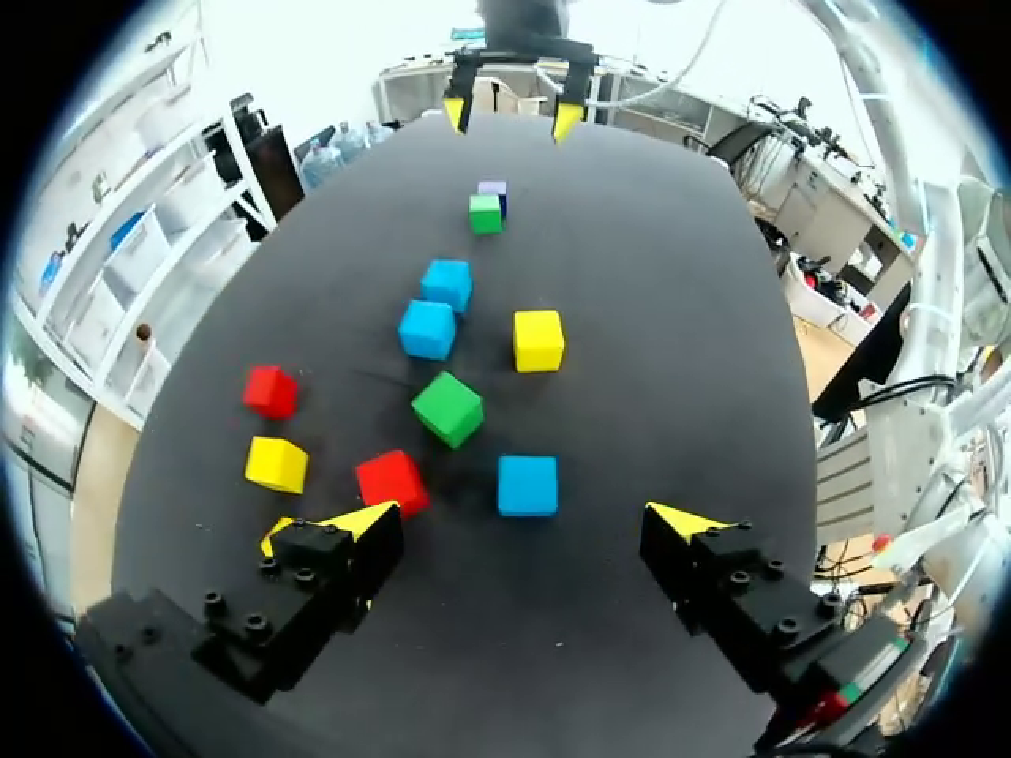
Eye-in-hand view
How far off is the yellow cube near (539, 340) from whoever took this picture? Measure in cm. No need to be exact. Just the number.
21

What would you say the width of the blue cube near (528, 477) is? Measure in cm. No need to be exact. Just the number.
3

Estimate the yellow cube near (539, 340)'s real width, not how big it looks in the image. Measure in cm. No need to be exact. Just the number.
3

Judging from the image, how far is the green cube near (447, 406) from the red cube near (387, 477)? Measure in cm. No need to be exact. Just the number.
5

